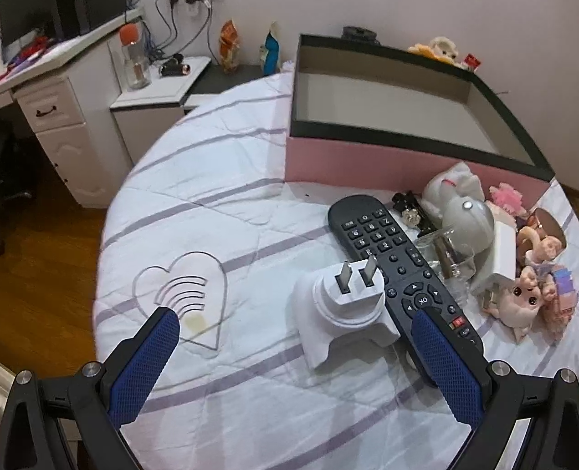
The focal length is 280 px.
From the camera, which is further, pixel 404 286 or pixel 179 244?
pixel 179 244

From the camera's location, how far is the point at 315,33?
2.969ft

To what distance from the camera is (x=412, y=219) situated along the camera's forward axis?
0.678 feet

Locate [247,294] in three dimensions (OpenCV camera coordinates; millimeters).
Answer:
(-26, 37, 171)

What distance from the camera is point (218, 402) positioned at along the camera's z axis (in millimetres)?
133

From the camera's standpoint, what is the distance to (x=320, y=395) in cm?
13.9

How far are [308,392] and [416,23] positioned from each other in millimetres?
1251

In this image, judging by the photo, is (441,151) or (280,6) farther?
(280,6)

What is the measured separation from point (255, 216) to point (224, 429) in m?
0.14

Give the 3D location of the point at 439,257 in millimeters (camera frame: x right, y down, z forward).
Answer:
(104, 16, 175)

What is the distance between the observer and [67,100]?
59.1 cm

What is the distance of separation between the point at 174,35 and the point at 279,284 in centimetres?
122.5

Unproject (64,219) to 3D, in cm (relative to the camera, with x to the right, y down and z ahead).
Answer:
(-108.3, -6.8, 103.0)

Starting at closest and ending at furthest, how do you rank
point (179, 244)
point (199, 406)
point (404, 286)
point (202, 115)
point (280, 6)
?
point (199, 406)
point (404, 286)
point (179, 244)
point (202, 115)
point (280, 6)

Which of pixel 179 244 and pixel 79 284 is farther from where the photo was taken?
pixel 79 284

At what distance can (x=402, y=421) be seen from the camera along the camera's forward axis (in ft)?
0.42

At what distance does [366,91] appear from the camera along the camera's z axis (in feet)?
1.07

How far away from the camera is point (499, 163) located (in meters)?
0.19

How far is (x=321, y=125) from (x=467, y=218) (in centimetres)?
12.2

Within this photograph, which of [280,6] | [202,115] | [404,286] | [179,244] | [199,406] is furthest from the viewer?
[280,6]

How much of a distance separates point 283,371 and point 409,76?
0.41 meters

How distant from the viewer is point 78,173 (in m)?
0.86

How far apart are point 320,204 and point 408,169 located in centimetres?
7.8
